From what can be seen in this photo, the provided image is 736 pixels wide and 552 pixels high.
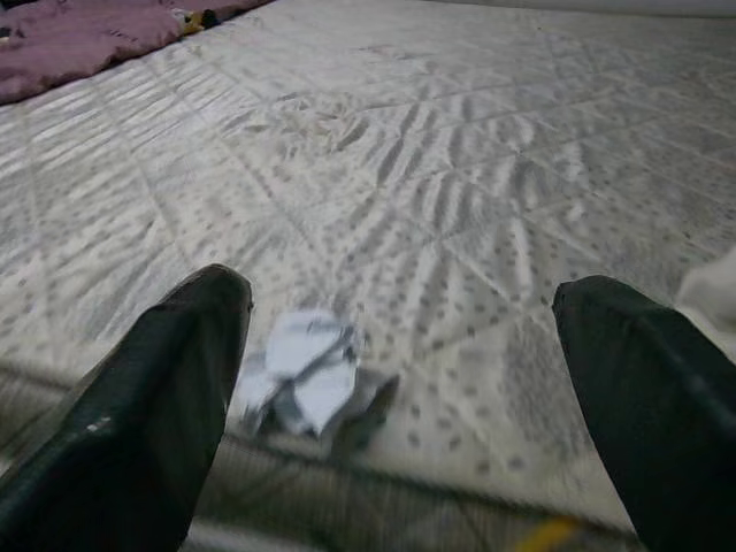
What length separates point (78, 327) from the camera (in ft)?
1.063

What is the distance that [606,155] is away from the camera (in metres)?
0.543

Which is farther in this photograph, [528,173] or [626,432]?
[528,173]

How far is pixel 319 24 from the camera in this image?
1.041m

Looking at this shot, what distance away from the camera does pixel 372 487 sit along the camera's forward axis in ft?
0.809

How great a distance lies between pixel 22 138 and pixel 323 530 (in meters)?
0.587

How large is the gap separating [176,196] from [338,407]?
319 millimetres

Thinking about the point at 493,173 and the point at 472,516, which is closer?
the point at 472,516

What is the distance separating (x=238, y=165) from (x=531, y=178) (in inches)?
12.44

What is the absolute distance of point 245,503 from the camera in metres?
0.261

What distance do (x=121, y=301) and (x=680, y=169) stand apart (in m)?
0.576

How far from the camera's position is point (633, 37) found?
0.992 metres

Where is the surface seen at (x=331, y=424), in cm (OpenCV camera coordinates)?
(-1.8, 7.4, 23.1)

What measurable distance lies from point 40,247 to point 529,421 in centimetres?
40.4

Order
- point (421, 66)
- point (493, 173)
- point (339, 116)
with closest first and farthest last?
1. point (493, 173)
2. point (339, 116)
3. point (421, 66)

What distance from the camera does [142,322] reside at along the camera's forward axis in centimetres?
7.2

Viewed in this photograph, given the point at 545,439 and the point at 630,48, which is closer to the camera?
the point at 545,439

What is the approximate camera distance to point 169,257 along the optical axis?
0.383 meters

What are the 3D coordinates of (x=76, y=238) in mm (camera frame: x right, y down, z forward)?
(-251, -31, 404)

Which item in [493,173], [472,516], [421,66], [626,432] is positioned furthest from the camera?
[421,66]

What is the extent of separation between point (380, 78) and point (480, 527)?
2.199 ft

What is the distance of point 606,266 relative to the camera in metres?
0.382

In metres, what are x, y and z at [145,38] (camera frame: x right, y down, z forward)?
(-0.411, -0.436, 0.863)
